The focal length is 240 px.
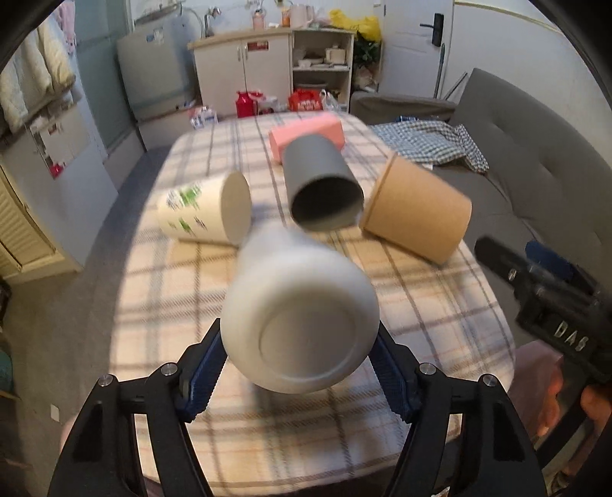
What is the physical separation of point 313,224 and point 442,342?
0.170m

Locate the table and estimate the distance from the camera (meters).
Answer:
(160, 306), 0.191 meters

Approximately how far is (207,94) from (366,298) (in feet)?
6.418

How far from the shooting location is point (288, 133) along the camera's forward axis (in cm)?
28.0

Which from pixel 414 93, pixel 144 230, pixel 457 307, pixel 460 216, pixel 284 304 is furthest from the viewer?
pixel 414 93

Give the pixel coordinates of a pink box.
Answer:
[293, 132]

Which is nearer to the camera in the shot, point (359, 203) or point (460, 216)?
point (460, 216)

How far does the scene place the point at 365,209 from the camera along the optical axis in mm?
190

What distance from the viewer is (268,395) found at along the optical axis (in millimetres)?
150

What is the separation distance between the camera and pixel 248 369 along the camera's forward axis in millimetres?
91

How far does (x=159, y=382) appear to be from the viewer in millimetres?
63

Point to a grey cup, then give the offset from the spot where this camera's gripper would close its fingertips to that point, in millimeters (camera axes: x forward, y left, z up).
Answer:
(323, 187), offset (130, -29, 118)

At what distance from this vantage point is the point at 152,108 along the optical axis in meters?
1.260

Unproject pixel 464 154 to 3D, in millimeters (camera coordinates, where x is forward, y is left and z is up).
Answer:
(681, -650, 416)

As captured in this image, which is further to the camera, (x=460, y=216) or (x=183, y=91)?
(x=183, y=91)

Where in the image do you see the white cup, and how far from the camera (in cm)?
(301,317), 8.5 cm

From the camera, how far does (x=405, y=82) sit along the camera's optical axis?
1244mm

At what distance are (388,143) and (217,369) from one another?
88.8 cm

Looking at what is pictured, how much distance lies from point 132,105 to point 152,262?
6.247 ft

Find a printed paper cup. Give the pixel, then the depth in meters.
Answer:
(202, 212), 0.185 meters

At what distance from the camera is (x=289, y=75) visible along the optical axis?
1362 mm

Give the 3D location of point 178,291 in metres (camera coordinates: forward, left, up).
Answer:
(0.201, 0.113, -0.029)

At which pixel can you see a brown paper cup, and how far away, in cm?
(417, 210), 17.3 cm
